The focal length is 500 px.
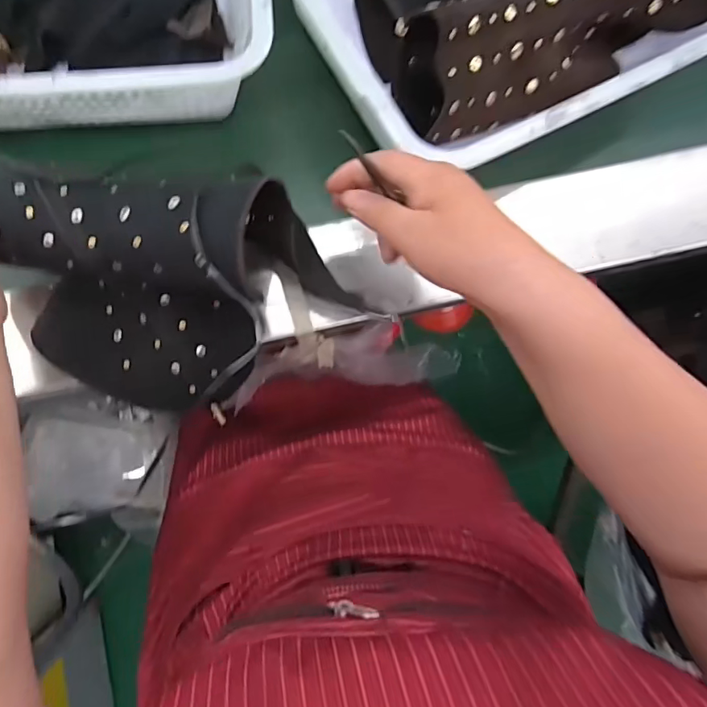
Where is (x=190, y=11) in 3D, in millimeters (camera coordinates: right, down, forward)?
(-157, -329, 420)

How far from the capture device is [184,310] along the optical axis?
0.361 meters

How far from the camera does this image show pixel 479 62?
38.4 centimetres

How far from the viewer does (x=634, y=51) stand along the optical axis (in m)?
0.499

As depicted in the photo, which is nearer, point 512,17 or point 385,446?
point 512,17

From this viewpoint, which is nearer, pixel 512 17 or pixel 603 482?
pixel 603 482

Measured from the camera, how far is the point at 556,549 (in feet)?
1.551

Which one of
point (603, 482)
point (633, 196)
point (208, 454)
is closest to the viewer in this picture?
point (603, 482)

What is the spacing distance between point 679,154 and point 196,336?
45.5cm

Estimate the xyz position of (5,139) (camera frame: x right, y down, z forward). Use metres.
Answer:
(-0.255, -0.156, 0.313)

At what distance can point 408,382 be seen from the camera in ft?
1.989

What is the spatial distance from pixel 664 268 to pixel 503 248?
46.3 cm

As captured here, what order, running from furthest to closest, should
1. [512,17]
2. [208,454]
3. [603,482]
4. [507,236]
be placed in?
[208,454] > [512,17] > [603,482] > [507,236]

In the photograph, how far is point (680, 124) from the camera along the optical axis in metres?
1.569

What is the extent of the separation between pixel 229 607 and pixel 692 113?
6.006 feet

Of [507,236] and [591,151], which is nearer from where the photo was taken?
[507,236]

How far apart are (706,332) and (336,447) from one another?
42.9cm

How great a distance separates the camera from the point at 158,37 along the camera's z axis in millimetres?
415

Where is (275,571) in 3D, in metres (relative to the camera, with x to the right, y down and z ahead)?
(-0.058, 0.148, 0.364)

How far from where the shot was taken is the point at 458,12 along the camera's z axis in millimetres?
360

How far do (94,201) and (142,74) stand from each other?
112 millimetres

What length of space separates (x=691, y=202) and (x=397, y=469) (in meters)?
0.345

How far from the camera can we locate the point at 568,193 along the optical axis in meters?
0.481
